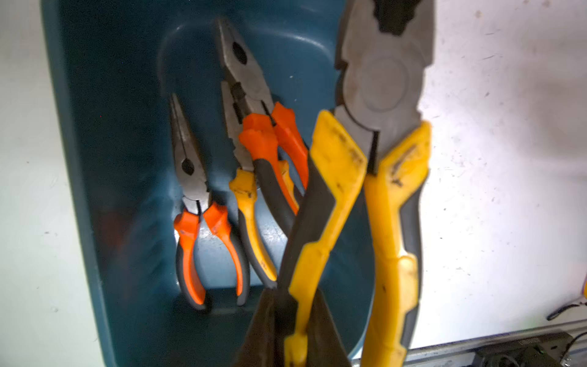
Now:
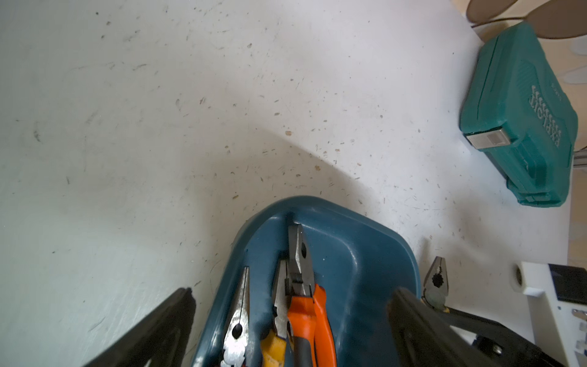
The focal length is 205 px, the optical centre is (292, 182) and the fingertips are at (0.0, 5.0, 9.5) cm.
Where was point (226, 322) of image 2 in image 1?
[174, 161]
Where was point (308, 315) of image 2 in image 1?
[258, 130]
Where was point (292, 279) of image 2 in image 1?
[237, 99]
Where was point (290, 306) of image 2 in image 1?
[241, 131]
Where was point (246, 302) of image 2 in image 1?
[188, 135]
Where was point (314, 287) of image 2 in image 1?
[272, 105]
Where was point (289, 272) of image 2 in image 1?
[233, 92]
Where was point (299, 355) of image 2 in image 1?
[262, 179]
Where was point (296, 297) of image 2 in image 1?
[245, 117]
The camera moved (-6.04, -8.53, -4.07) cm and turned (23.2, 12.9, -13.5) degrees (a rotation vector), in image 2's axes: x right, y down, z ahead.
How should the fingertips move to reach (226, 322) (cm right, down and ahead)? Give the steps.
In image 1: (174, 161)
Lens distortion: small
Corrected for the turn = (174, 161) rotated by (-23.2, -12.9, 13.5) degrees = (100, 210)
Parallax in x = 100 − 226 = -126 px
Pixels from centre = 100 − 292 = -192 px
Depth = (focal length × move right − pixels from centre × move ahead) ÷ parallax = (205 × (-6.04) − (-192) × (-4.07)) ÷ (-126) = (-1238.2 − 781.44) ÷ (-126) = -2019.64 ÷ (-126) = 16.0 cm
Right of the camera ≈ -5.2 cm
Down from the camera ≈ 10.2 cm
From the fingertips = (right, down, depth) − fingertips = (-5.2, 10.2, 16.0) − (0.0, 5.0, 9.5) = (-5.2, 5.2, 6.5) cm
Between the fingers? no
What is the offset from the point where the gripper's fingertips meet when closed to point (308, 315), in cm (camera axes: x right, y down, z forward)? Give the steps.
In image 1: (258, 130)
Lens distortion: small, but non-square pixels can throw off triangulation
Depth by eye ≈ 16.4 cm
Right of the camera ≈ 1.3 cm
Down from the camera ≈ 10.0 cm
From the fingertips = (right, down, depth) − fingertips = (1.3, 10.0, 16.4) − (0.0, 5.0, 9.5) = (1.3, 5.0, 6.9) cm
Between the fingers? no
